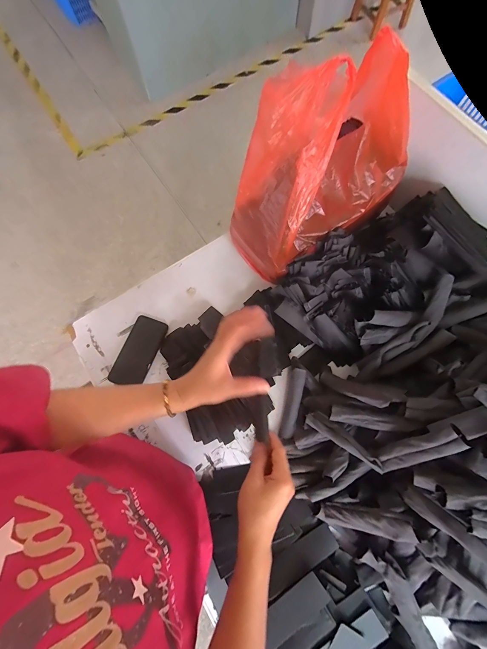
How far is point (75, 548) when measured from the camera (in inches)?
8.37

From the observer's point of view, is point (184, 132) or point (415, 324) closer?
point (415, 324)

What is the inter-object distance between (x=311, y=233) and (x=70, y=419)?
53.3cm

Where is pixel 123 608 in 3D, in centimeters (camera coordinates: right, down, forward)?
(-9.3, 22.0, 21.7)

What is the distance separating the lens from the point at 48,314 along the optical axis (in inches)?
60.79

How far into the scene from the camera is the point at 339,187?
0.58 m

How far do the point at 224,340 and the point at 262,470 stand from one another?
19.1cm

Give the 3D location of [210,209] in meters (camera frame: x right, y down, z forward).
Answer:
(-0.202, -0.694, 1.692)

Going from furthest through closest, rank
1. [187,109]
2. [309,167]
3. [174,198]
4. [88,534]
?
[187,109], [174,198], [309,167], [88,534]

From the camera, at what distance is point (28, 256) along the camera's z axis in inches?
66.70

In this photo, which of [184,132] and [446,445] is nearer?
[446,445]

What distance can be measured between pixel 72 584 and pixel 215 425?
394 millimetres

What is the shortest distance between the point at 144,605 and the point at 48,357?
1.46 metres

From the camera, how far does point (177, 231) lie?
1.68m

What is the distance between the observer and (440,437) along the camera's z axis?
41.9 centimetres

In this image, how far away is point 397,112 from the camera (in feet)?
1.48

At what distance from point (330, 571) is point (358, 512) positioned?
0.13 m

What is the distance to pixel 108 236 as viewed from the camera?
1.59 m

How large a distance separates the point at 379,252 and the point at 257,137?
31.9 centimetres

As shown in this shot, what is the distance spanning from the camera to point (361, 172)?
548 mm

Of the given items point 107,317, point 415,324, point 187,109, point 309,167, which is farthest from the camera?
point 187,109

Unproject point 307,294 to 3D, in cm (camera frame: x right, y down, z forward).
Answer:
(13.4, -6.4, 58.4)

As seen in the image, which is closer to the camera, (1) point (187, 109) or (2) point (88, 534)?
(2) point (88, 534)
